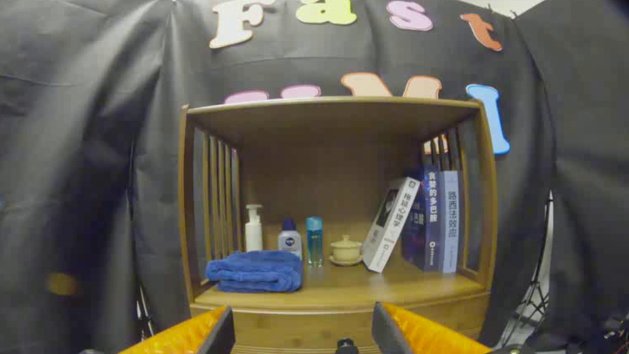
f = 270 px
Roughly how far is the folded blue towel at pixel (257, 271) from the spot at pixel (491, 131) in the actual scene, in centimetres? 93.0
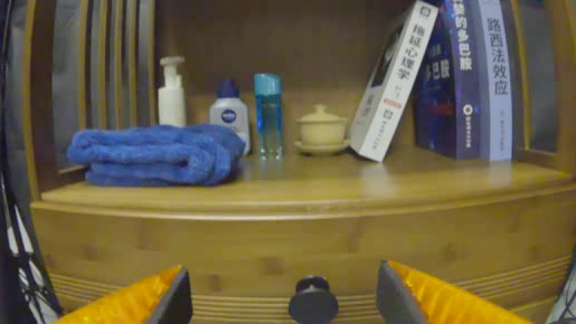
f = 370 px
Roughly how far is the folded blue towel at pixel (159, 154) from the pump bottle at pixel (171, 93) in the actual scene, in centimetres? 24.6
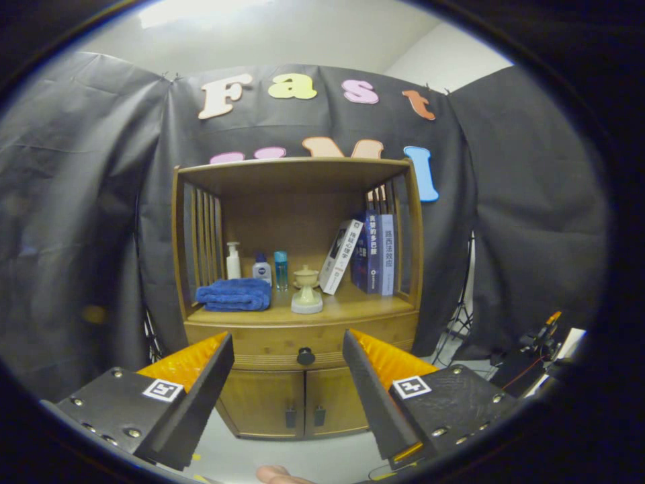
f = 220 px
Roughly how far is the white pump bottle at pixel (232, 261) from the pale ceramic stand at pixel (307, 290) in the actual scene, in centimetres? 30.7
